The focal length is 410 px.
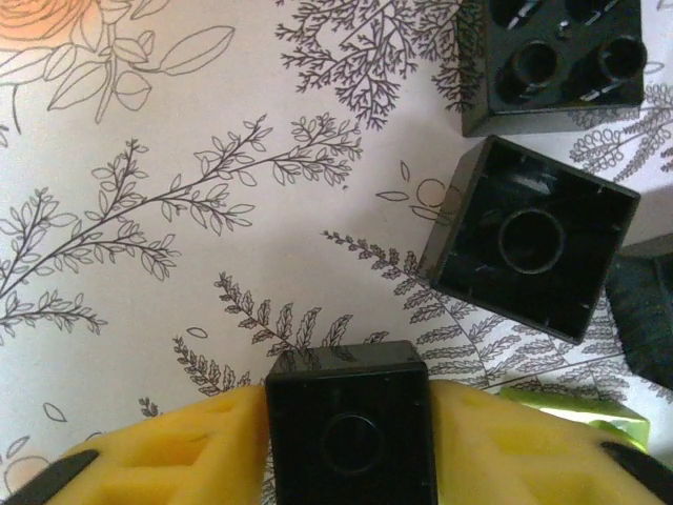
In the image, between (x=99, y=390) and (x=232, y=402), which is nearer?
(x=232, y=402)

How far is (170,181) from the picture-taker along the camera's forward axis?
4.01 inches

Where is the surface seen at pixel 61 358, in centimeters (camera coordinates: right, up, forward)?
(-7.1, -2.7, 10.3)

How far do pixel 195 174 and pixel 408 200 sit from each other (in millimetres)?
53

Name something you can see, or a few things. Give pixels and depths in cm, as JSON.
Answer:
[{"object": "black cube lego", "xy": [349, 443], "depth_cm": 8.1}]

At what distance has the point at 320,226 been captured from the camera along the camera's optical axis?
0.102m

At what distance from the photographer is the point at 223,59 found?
101 mm

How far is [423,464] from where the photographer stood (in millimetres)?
80

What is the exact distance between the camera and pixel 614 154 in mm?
100

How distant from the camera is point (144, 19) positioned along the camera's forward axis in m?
0.101

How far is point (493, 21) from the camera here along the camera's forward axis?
8.1 centimetres

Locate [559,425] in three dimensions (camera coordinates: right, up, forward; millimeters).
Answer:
(37, -29, 68)

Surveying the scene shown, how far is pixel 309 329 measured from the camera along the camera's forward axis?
10.2 centimetres

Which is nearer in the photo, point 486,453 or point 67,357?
point 486,453

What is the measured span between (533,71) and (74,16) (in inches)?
4.28

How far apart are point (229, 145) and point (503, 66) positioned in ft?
0.211

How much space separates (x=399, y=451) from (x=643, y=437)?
58 mm
